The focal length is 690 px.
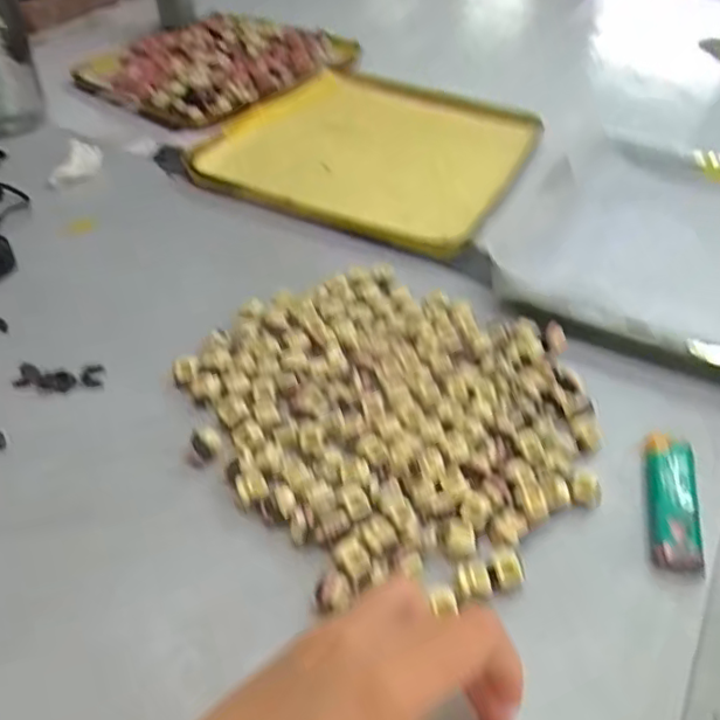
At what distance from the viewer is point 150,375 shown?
1.311ft

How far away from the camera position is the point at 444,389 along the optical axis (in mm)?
385

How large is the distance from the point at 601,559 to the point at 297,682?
0.17m

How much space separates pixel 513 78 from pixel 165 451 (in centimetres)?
92.4

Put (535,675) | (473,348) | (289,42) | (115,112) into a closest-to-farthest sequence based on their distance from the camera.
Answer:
(535,675) < (473,348) < (115,112) < (289,42)

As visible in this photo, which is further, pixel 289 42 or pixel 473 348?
pixel 289 42

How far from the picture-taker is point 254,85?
0.67 metres

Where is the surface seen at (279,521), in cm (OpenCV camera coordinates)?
(-3.8, 7.7, 33.0)

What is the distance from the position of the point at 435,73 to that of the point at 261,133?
1.821 ft

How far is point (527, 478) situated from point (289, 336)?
163 millimetres

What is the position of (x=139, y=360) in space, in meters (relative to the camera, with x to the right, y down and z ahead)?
(-0.129, 0.000, 0.409)

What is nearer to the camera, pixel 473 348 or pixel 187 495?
pixel 187 495

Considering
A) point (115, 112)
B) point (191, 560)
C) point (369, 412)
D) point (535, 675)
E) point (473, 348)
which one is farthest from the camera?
point (115, 112)

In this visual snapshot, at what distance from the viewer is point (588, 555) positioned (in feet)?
1.06

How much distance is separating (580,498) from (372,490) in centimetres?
10.4

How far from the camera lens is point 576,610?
307mm

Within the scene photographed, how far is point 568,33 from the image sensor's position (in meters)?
1.06

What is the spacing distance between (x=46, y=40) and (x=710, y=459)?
0.83m

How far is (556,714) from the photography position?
276 mm

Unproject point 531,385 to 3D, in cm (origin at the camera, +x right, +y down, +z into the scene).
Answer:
(9.7, 1.4, 39.1)

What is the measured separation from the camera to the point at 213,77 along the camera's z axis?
2.155ft

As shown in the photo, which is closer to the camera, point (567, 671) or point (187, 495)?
point (567, 671)

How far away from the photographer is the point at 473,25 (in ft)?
3.61
